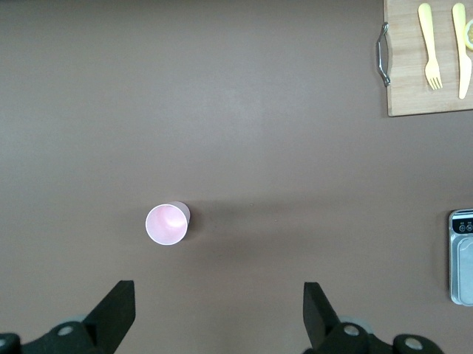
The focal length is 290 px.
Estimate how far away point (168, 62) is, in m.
0.56
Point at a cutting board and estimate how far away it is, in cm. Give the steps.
Position in the image: (411, 96)
Opposite edges: (389, 58), (457, 55)
Span in the image = √((457 - 389)² + (58 - 55)²) = 68 px
True span ≈ 13.1 cm
Depth = focal length · true span / span in the image = 290 · 13.1 / 68 = 55.9 cm
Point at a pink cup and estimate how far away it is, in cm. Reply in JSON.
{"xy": [168, 219], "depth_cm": 59.6}
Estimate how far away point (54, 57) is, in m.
0.57
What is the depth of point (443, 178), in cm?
58.6
